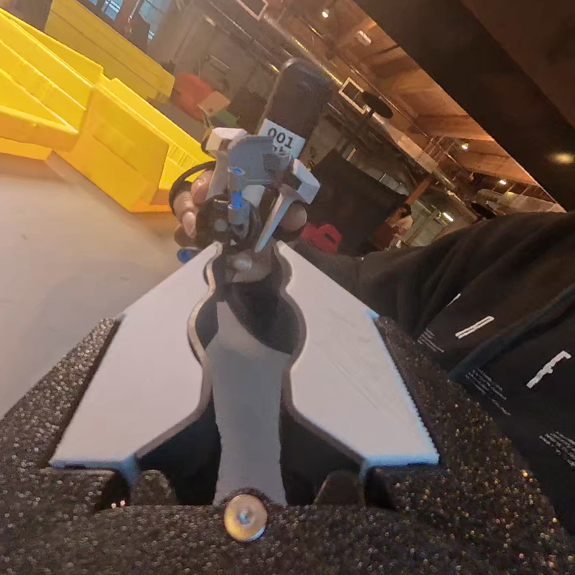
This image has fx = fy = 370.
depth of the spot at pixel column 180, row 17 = 477 cm.
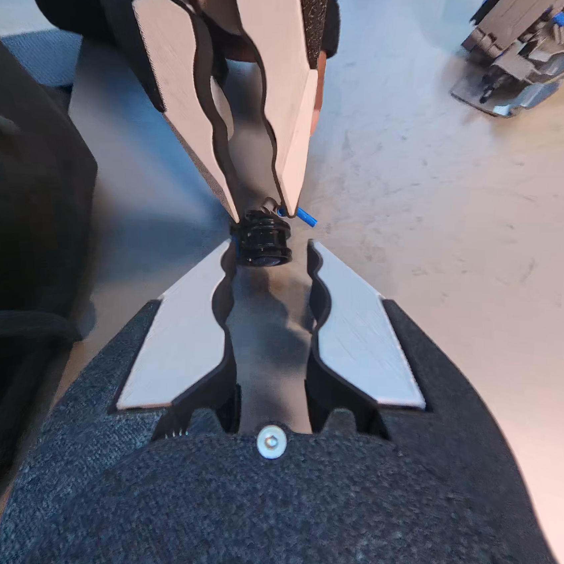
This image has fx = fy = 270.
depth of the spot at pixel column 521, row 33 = 16 cm.
